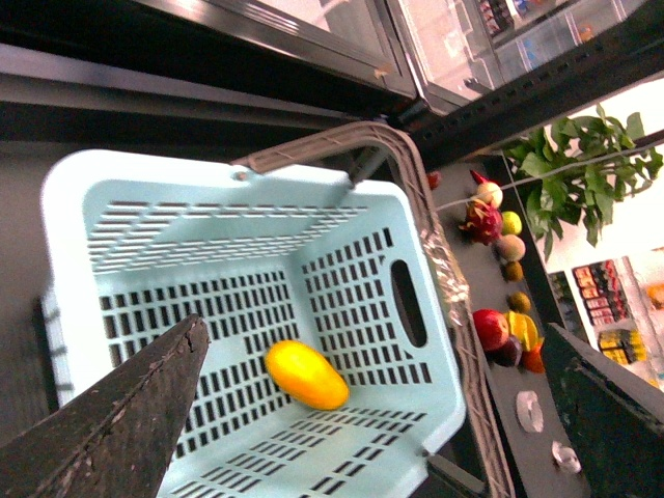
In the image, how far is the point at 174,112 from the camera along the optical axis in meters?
0.45

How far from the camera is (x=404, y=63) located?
75.7 centimetres

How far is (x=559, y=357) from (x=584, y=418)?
0.01 m

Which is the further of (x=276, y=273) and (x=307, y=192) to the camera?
(x=276, y=273)

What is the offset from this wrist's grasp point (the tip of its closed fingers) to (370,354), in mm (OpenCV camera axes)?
(40, 111, 433)

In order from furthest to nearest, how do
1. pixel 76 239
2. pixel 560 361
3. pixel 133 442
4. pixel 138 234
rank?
pixel 138 234 > pixel 76 239 > pixel 560 361 > pixel 133 442

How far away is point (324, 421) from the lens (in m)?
0.49

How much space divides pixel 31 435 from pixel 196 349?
3.3 cm

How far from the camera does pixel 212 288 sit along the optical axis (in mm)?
490

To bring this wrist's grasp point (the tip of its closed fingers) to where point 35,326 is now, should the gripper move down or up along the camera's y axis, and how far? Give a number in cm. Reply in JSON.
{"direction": "down", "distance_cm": 4.3}

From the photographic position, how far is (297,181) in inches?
13.30

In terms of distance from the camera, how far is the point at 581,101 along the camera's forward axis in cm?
62.6

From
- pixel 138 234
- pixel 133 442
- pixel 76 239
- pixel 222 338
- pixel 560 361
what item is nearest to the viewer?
pixel 133 442

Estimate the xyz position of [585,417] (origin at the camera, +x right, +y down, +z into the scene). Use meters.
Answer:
(0.050, 0.032, 0.081)

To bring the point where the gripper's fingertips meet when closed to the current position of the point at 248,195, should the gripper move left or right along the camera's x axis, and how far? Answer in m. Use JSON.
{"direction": "left", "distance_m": 0.077}

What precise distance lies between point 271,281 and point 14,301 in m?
0.29

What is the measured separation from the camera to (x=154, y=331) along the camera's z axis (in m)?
0.42

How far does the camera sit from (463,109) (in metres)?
0.72

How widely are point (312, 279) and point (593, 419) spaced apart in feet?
1.66

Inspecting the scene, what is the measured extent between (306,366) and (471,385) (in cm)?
27.2

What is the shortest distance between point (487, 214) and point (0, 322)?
1.04m

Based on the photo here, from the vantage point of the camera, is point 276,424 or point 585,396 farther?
point 276,424

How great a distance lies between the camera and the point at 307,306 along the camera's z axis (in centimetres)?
58.4

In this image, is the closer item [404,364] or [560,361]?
[560,361]

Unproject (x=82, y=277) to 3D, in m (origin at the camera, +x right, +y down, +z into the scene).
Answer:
(-0.130, 0.012, 0.213)

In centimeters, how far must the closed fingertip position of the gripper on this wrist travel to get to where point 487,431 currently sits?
19.7

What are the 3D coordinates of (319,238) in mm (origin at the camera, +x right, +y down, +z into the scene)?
(-17, -21, 551)
